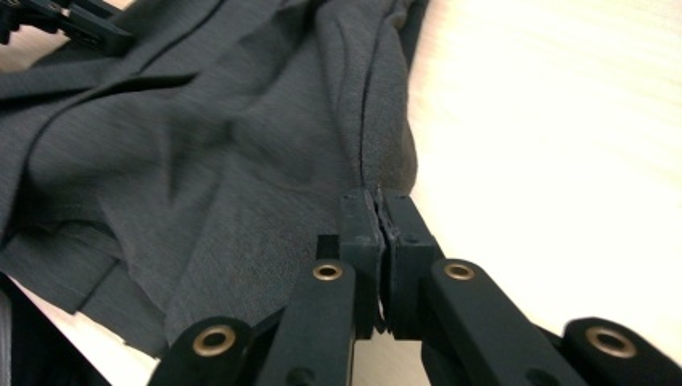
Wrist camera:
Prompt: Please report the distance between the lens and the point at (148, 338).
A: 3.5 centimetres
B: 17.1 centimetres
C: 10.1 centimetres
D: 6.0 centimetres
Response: B

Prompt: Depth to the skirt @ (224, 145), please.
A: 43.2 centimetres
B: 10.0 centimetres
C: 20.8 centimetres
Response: C

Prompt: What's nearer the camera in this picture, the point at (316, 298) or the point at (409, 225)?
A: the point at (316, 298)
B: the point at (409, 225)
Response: A

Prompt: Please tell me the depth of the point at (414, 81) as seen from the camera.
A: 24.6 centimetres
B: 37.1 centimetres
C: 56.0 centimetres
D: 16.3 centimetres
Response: A

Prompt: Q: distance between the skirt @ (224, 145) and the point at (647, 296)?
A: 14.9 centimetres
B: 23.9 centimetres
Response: B

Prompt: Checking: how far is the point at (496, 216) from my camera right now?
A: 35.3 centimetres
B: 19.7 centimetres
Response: B

